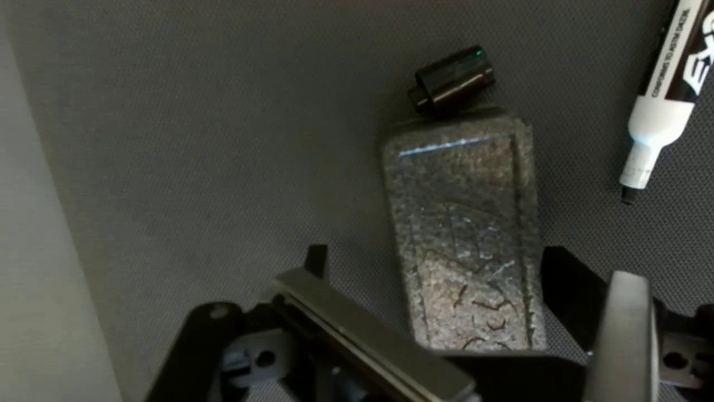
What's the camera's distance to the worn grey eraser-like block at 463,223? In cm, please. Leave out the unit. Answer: 13.8
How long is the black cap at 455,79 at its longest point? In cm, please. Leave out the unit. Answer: 3.0
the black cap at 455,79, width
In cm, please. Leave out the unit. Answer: 1.7
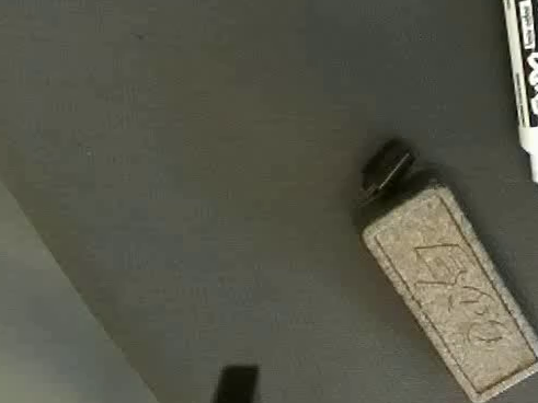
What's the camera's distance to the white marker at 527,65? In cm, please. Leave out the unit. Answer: 37.5
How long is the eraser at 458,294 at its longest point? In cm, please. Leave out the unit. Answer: 14.7
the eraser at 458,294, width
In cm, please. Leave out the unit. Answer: 4.9
